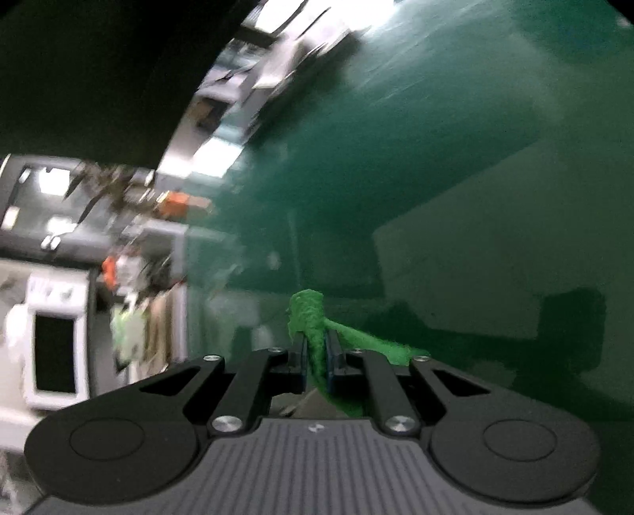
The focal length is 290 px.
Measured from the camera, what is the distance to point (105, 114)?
11.47 inches

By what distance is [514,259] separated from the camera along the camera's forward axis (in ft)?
0.414

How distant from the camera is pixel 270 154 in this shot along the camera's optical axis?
1.079ft

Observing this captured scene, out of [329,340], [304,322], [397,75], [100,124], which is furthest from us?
[100,124]

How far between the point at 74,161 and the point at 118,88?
17.4 centimetres

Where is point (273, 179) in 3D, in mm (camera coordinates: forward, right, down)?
(314, -46, -100)

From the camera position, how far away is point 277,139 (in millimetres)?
320

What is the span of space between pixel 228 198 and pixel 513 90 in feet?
1.250

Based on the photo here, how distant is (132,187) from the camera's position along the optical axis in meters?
0.637

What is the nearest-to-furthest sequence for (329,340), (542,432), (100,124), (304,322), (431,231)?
(542,432) → (329,340) → (304,322) → (431,231) → (100,124)

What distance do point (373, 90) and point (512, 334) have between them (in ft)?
0.689

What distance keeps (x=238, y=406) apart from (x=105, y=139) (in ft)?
1.534

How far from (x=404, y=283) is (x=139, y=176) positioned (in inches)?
29.63

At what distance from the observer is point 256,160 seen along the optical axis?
35.6 centimetres

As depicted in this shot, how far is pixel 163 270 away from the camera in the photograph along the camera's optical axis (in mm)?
560

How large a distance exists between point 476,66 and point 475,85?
0.056 feet

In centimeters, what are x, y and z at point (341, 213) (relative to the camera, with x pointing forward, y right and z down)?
(22.6, 2.0, -4.4)

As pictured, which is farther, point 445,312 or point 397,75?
point 397,75

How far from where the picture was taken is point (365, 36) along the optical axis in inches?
8.78

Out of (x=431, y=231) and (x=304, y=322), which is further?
(x=431, y=231)

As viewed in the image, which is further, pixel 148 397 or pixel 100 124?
pixel 100 124

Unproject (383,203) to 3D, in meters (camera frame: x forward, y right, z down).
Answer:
(0.197, 0.047, -0.046)

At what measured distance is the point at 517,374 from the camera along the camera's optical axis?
0.381 ft
